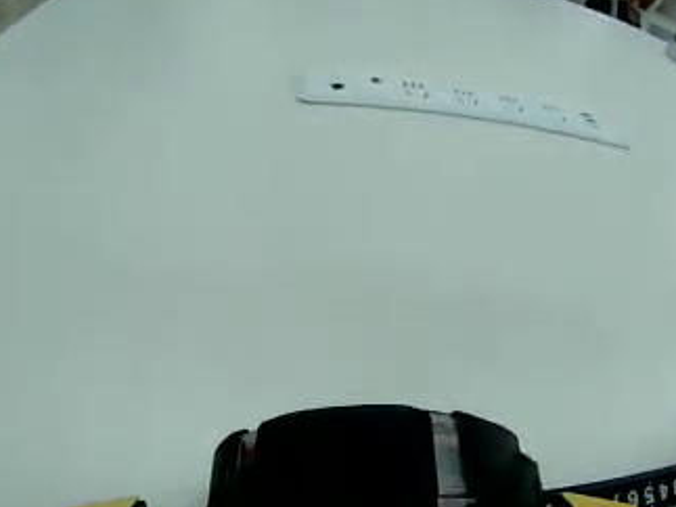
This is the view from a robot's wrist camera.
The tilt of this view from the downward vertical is 41°.
